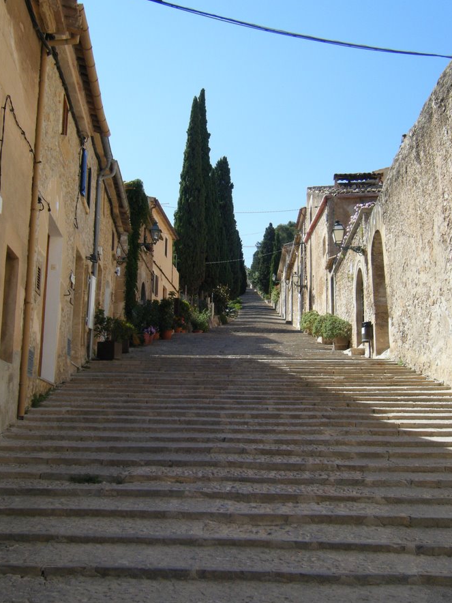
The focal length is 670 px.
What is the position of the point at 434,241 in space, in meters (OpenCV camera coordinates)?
(3.55, -1.03, 11.41)

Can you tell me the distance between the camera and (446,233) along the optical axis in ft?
35.3

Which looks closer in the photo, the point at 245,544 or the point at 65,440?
the point at 245,544

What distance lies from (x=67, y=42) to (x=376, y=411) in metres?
6.59

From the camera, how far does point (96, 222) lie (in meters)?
14.1

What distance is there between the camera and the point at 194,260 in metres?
31.7

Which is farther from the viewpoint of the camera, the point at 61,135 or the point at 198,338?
the point at 198,338

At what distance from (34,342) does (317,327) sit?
13385 mm

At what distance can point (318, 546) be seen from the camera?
203 inches

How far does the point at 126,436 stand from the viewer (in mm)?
7858

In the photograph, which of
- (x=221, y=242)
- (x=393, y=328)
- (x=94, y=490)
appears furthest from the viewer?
(x=221, y=242)

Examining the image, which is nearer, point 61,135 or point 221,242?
point 61,135

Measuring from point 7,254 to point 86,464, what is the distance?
2.59m

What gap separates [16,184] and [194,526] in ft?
14.5

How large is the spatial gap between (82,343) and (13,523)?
7369 mm

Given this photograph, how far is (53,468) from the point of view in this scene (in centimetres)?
679

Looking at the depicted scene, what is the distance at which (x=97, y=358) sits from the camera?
14.1 meters

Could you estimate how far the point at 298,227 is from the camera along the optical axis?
3946cm

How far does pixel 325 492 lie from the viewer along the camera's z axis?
6.30 m

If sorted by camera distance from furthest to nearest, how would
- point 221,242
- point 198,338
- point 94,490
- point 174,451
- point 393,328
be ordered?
point 221,242 > point 198,338 > point 393,328 > point 174,451 > point 94,490

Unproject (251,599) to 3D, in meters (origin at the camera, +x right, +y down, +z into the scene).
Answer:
(0.16, 1.90, 4.31)

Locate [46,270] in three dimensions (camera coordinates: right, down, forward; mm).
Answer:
(-2760, -478, 10312)

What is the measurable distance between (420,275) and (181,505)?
791cm
